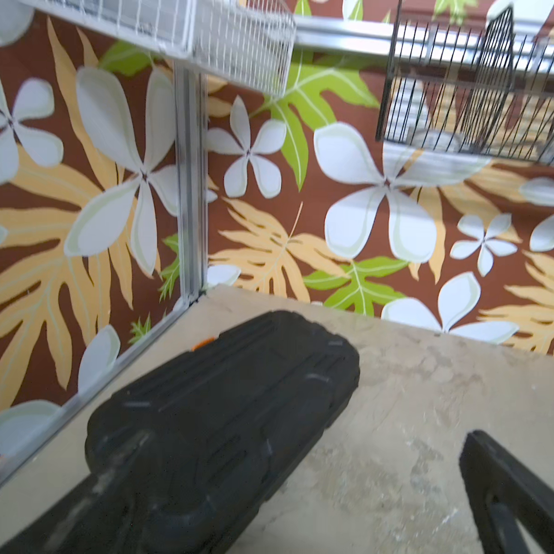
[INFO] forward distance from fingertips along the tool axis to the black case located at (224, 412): 0.114 m.
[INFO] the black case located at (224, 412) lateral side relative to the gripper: Left.
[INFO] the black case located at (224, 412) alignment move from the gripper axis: 0.070 m to the left and 0.119 m down.
